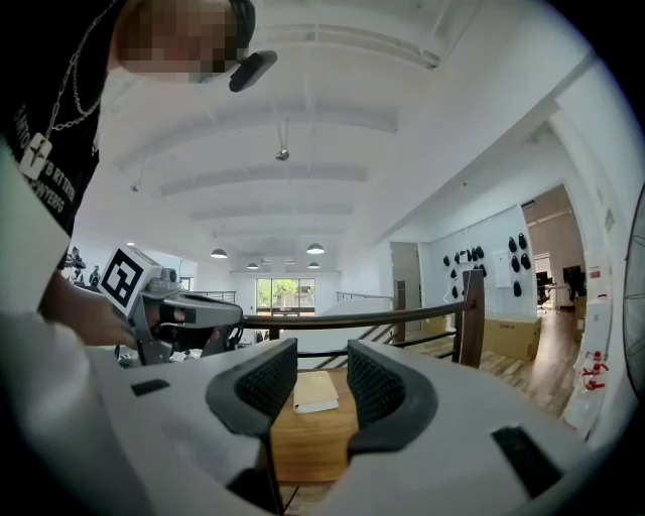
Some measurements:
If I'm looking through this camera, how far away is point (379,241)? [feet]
10.3

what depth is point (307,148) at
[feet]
8.0

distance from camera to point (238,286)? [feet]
18.1

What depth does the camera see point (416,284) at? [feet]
11.9

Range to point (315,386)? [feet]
1.7

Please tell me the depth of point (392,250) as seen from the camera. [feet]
12.1

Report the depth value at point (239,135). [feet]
6.4

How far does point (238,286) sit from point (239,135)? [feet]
16.7

